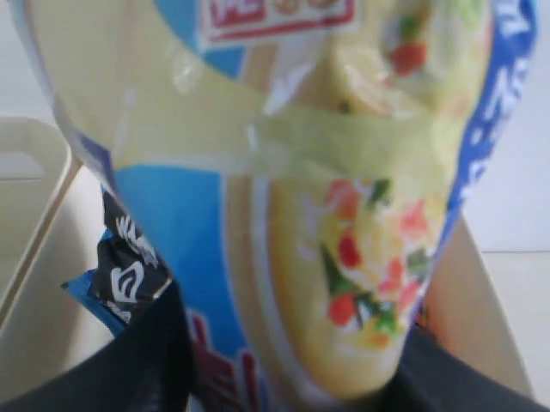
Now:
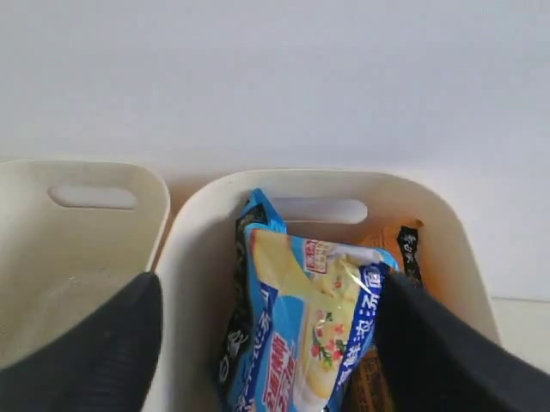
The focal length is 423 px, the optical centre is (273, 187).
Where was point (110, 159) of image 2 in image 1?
[0, 116]
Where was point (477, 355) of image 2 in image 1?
on the gripper
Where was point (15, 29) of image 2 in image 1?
out of view
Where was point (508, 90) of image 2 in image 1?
out of view
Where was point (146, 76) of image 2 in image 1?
out of view
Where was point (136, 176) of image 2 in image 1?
[34, 135]
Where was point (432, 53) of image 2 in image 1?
out of view
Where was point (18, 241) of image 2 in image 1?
out of view
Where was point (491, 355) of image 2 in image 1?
on the gripper
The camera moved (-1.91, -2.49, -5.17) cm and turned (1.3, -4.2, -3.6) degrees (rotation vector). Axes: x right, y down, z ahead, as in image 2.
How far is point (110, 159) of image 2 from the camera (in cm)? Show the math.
In image 1: (0, 116)
Lens distortion: small
With the camera's turn undone = (0, 116) rotated by (-1.3, 4.2, 3.6) degrees = (47, 113)
Parallax in x = 47 - 110 = -63 px
Pixels from centre = 47 - 273 = -226 px
Depth = (focal length * move right - pixels from centre * move ahead) / parallax = (423 * (-1.91) - (-226) * (-5.17)) / (-63) = (-807.93 - 1168.42) / (-63) = -1976.35 / (-63) = 31.4 cm
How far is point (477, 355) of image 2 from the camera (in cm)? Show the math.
In image 1: it moves with the camera, so can't triangulate
Depth ~ 7.7 cm
